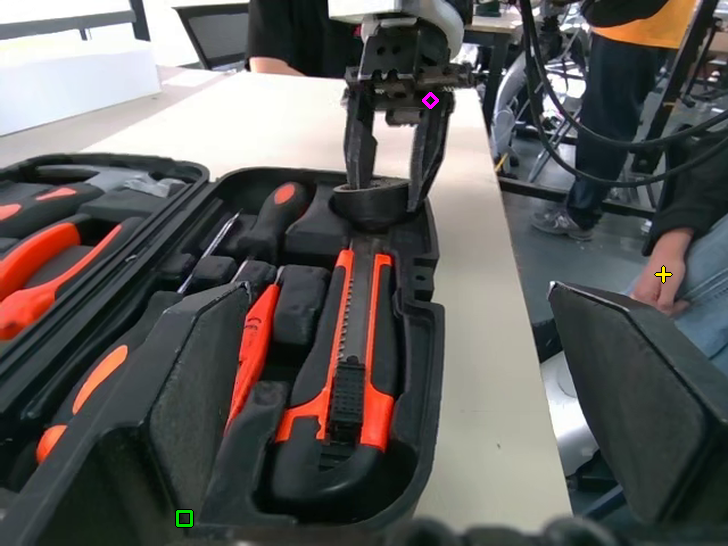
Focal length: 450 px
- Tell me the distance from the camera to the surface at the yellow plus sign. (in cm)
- 76.6cm
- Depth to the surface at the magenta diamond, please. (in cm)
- 25.9cm
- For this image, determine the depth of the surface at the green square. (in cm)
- 6.6cm
